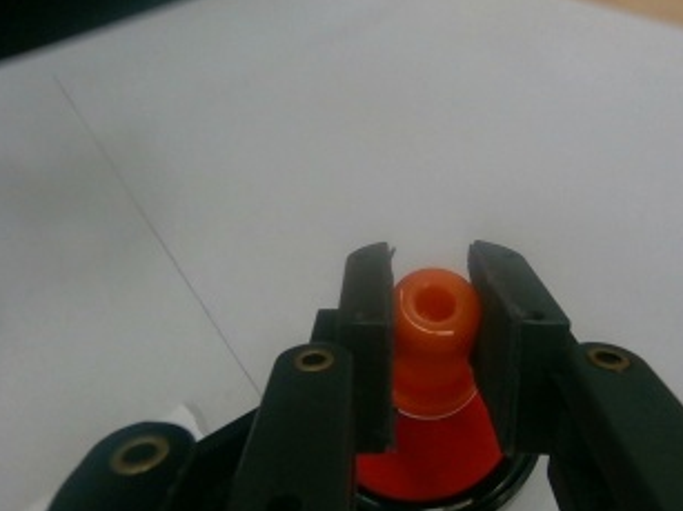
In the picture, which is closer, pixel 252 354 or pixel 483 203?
pixel 252 354

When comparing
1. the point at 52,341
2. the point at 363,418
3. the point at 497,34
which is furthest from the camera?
the point at 497,34

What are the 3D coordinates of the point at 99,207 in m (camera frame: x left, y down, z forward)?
(0.110, -0.022, 0.232)

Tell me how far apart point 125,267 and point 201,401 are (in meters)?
0.075

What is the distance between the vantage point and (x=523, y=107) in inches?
9.08

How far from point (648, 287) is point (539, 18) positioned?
0.213 metres

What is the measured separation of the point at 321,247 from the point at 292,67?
0.153 m

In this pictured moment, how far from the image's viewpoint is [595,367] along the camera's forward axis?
6.4 cm

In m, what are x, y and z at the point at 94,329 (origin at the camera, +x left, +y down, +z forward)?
(0.088, 0.027, 0.182)

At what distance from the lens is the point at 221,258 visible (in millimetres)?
196

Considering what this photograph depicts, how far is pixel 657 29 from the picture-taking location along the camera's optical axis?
0.262 metres

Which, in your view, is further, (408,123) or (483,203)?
(408,123)

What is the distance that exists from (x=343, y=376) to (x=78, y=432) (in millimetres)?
126

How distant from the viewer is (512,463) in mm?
113

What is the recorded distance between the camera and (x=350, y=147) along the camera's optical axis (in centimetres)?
23.1

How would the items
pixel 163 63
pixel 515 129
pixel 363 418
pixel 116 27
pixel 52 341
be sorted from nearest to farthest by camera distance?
1. pixel 363 418
2. pixel 52 341
3. pixel 515 129
4. pixel 163 63
5. pixel 116 27

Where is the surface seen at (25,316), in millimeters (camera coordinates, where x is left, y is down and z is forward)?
(118, 23, 193)

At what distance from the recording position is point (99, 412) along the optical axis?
15.9 cm

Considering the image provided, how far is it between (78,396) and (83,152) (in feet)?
0.496

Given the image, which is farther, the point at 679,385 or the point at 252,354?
the point at 252,354

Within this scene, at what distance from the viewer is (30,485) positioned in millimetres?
147

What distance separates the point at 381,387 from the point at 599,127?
19.3cm

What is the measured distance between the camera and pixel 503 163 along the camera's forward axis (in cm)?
20.5
